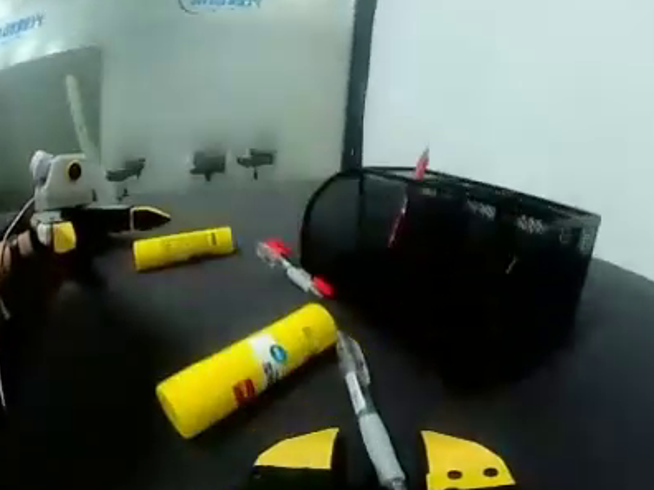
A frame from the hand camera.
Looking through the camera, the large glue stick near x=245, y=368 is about 163 mm away.
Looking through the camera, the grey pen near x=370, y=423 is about 145 mm away.
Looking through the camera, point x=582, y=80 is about 400 mm away.
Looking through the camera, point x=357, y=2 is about 895 mm away.
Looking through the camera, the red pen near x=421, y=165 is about 348 mm away.
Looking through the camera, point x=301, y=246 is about 348 mm away.
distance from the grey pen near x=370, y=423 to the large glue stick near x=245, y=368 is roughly 66 mm
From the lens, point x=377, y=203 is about 343 mm away.
